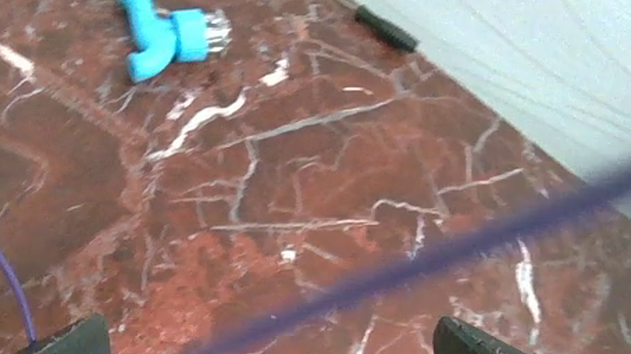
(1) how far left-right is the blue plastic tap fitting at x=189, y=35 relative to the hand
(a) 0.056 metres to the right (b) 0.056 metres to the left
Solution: b
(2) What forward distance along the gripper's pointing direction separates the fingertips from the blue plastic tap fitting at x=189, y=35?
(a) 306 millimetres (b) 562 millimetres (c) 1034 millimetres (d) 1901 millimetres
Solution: a
